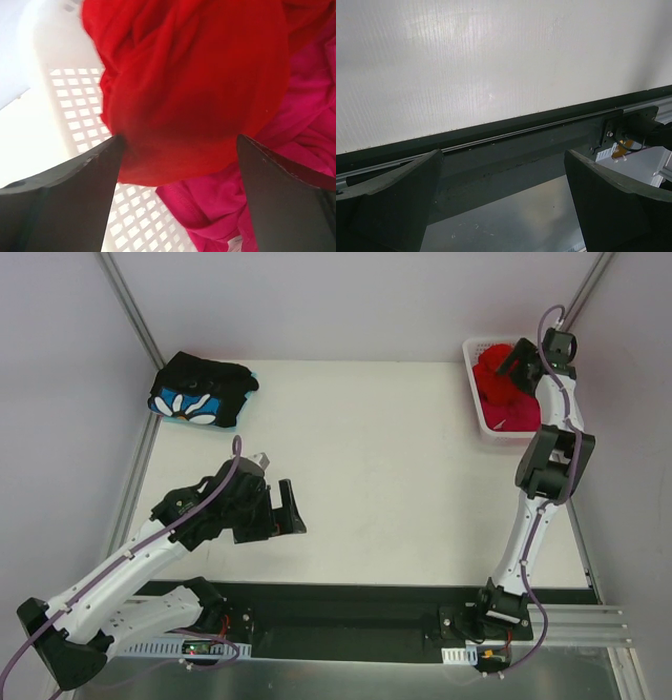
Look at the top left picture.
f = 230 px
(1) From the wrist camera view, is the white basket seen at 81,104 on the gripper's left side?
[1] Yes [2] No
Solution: 1
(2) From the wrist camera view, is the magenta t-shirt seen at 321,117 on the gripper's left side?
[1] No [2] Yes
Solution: 1
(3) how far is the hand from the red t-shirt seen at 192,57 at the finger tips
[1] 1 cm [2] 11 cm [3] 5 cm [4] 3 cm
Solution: 3
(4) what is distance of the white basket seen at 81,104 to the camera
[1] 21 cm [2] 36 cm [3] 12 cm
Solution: 1
